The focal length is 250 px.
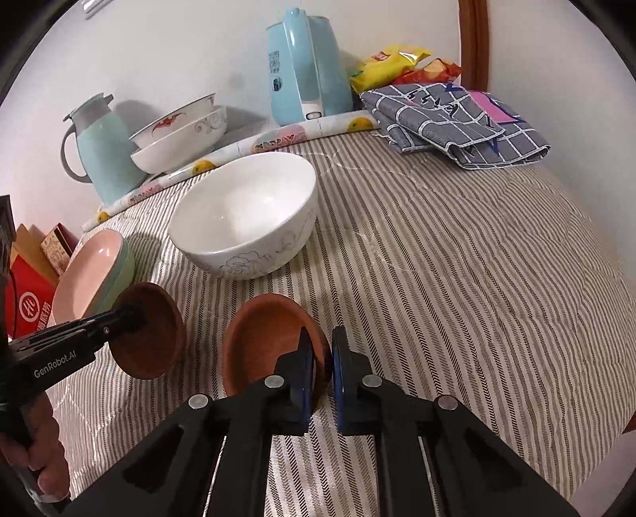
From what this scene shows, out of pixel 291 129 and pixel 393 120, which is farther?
pixel 291 129

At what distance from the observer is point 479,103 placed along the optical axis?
262mm

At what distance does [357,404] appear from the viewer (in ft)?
0.228

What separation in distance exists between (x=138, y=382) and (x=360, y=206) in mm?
263

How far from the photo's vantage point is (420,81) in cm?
29.9

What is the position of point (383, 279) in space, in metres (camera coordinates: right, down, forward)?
(0.045, 0.006, 0.179)

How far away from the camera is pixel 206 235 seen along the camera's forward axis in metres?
0.192

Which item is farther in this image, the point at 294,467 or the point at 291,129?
the point at 291,129

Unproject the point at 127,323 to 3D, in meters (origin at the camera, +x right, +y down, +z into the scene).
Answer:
(-0.144, 0.039, 0.134)

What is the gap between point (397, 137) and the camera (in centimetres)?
27.0

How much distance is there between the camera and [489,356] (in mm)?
130

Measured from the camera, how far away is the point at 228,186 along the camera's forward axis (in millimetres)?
211

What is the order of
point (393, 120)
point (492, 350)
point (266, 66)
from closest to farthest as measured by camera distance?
point (492, 350) → point (393, 120) → point (266, 66)

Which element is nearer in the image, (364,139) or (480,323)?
(480,323)

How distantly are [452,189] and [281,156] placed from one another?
0.181 metres

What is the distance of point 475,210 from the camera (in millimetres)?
208

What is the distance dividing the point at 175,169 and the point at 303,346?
1.246ft

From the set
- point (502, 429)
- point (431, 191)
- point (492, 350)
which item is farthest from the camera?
point (431, 191)

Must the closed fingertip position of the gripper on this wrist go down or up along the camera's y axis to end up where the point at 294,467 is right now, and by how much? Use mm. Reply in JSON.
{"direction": "down", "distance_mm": 81}

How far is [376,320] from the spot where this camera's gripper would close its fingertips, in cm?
4.7

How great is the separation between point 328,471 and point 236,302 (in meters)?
0.140

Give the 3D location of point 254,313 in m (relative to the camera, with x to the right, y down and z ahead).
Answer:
(-0.036, 0.023, 0.124)

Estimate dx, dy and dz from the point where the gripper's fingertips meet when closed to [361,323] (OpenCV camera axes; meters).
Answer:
(0.025, -0.001, 0.032)

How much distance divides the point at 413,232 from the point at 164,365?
0.734 feet

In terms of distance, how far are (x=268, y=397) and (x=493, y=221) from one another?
0.241 m

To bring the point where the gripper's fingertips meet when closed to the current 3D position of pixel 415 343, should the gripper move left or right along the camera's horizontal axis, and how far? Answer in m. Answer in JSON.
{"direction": "right", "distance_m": 0.060}

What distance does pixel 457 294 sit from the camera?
0.531 ft
